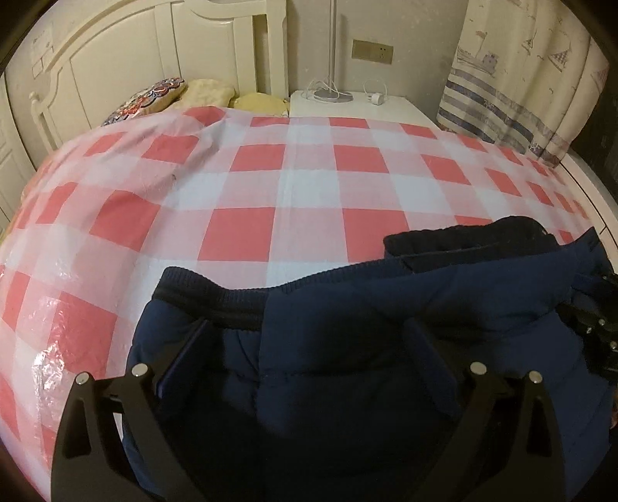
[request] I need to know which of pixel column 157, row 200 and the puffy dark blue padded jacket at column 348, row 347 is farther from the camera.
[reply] Pixel column 157, row 200, by depth.
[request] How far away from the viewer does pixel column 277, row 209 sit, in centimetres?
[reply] Looks like 19.9 centimetres.
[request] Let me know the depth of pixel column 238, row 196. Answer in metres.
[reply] Roughly 0.209 metres from the viewpoint.
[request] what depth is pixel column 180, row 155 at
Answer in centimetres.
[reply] Roughly 22.6 centimetres.
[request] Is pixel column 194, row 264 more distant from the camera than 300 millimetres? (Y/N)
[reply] N
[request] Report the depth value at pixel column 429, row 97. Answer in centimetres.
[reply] Depth: 82.8 centimetres.
